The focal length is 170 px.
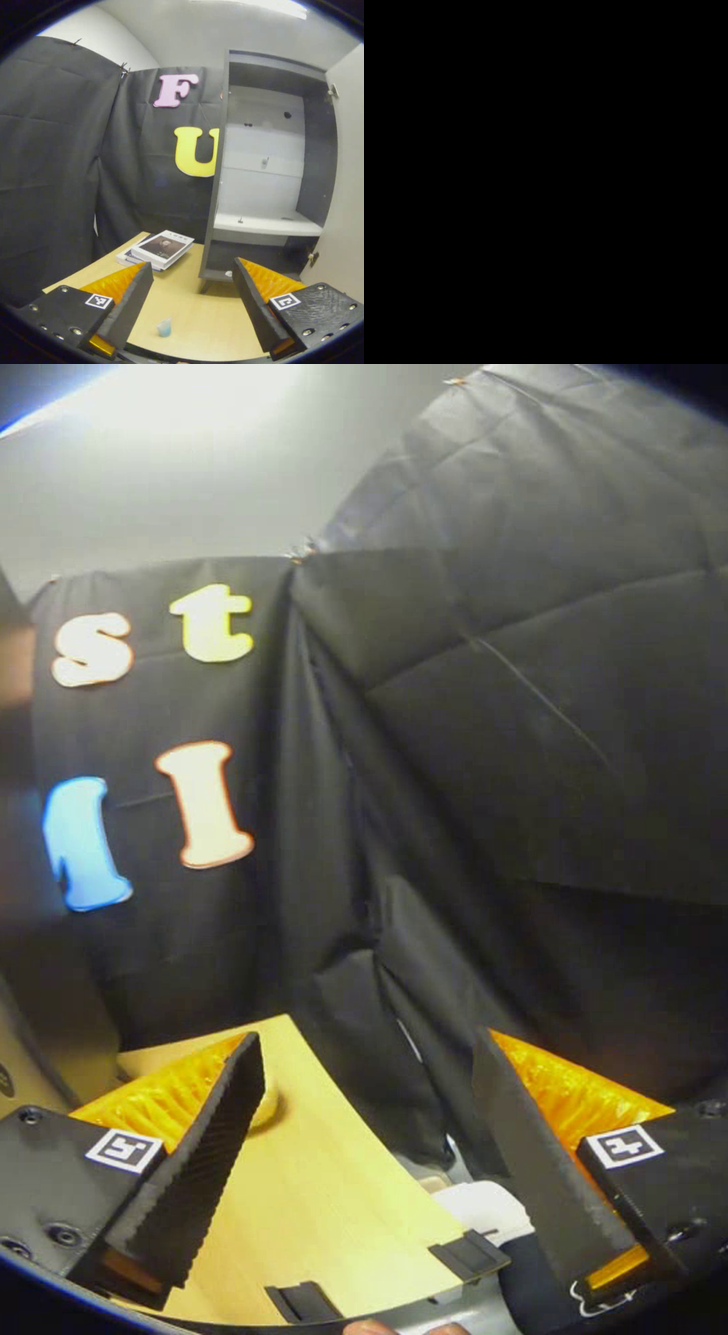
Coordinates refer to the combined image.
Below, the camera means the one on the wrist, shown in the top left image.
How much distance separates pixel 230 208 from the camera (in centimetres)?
61.4

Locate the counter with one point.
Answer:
[198, 312]

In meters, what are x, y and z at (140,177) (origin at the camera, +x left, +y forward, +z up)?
(0.262, 1.008, 0.033)

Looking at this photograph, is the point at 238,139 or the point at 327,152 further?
the point at 238,139

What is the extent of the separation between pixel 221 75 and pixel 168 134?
0.655 m

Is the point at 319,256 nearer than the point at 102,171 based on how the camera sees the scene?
Yes

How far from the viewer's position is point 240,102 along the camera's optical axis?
25.61 inches

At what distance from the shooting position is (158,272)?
0.617 m

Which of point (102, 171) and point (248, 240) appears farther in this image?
point (102, 171)

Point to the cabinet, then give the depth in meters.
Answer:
[266, 166], 0.642 meters

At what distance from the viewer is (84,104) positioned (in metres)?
0.841

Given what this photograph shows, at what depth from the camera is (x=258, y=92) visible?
0.620m

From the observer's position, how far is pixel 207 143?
36.07 inches

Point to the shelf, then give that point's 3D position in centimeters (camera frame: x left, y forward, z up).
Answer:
(266,223), at (-25.5, 44.1, -14.3)

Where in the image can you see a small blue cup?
(164, 327)

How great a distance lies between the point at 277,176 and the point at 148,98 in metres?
0.993

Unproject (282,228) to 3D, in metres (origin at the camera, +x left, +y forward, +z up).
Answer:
(-0.285, 0.392, -0.151)

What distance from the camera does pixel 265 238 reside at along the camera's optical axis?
2.086 ft

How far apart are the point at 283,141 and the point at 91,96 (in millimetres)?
1198

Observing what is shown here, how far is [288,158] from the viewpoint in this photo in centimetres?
61.0

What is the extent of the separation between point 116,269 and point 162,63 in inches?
128.28
